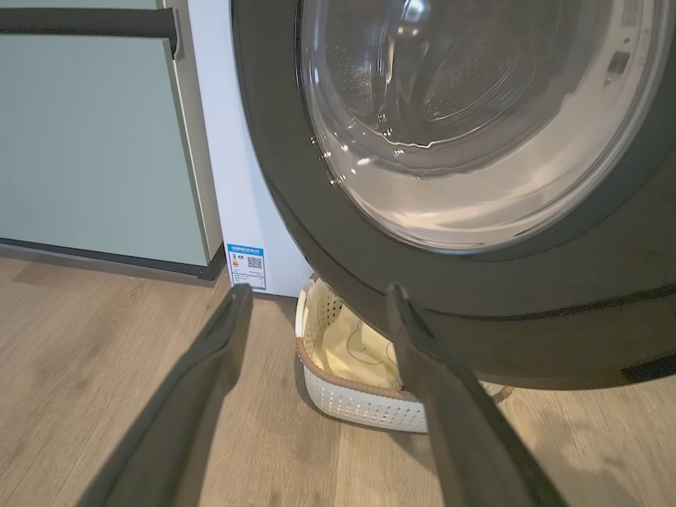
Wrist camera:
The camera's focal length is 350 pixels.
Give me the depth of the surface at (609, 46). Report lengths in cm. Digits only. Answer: 37.6
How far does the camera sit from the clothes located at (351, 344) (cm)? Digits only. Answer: 53.0
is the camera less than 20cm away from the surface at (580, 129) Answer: No.
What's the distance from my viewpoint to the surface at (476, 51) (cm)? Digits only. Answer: 40.0
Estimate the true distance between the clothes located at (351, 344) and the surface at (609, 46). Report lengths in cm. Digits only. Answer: 49.1
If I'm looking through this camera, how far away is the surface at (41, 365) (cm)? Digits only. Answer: 59.5
